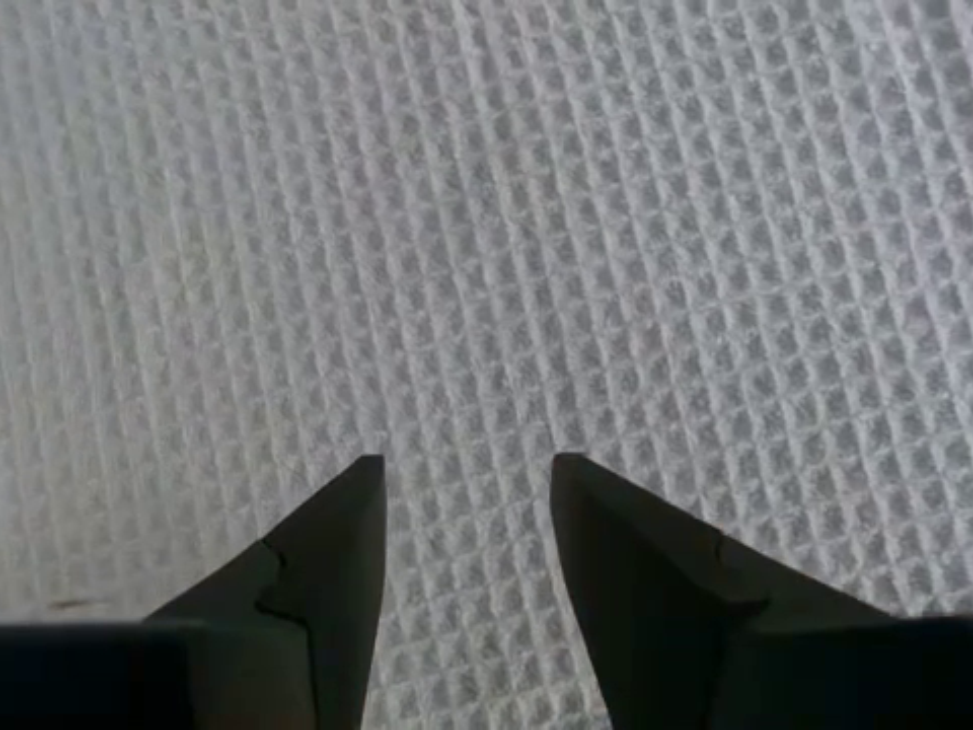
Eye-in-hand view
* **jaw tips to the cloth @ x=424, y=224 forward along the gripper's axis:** 2.2 inches
